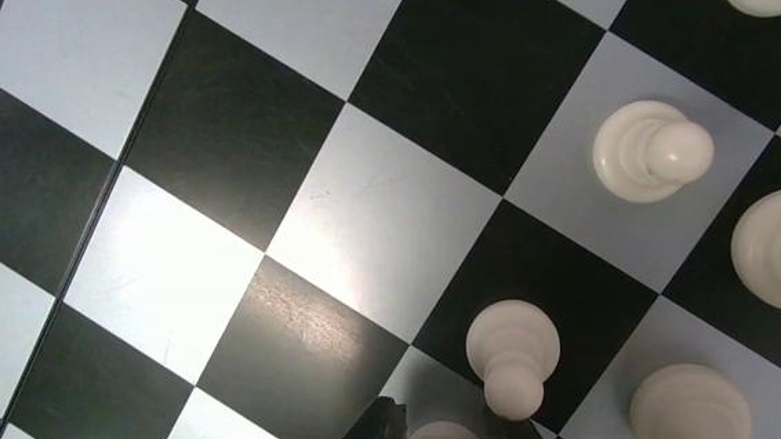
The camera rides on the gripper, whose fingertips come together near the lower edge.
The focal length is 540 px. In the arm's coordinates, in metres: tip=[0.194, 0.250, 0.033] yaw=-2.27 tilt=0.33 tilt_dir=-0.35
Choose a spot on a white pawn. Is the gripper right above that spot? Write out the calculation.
White pawn: pixel (513, 345)
Going straight down, the gripper lands at: (449, 426)
Offset right in the picture ≈ 0.011 m
Offset up in the picture ≈ 0.018 m
Picture right, in the arm's axes = (cos(yaw), sin(yaw)) = (cos(-2.27), sin(-2.27)) = (-0.644, -0.765)
Picture up, in the arm's axes = (-sin(yaw), cos(yaw)) = (0.765, -0.644)
Move = offset right × picture right + offset up × picture up = 0.011 × (-0.644, -0.765) + 0.018 × (0.765, -0.644) = (0.007, -0.020) m
Goal = tip + move = (0.194, 0.250) + (0.007, -0.020) = (0.201, 0.230) m
Length of the move = √(0.007² + (-0.020)²) = 0.021 m
Lined up (within 0.02 m)? 0.021 ≥ 0.02, so no
